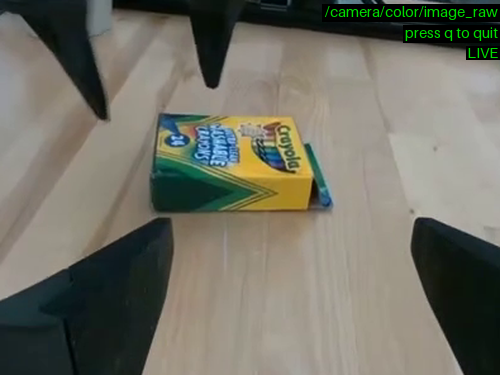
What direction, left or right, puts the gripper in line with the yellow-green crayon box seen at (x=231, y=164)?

left

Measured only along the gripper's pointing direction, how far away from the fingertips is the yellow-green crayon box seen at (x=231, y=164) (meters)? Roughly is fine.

0.14 m

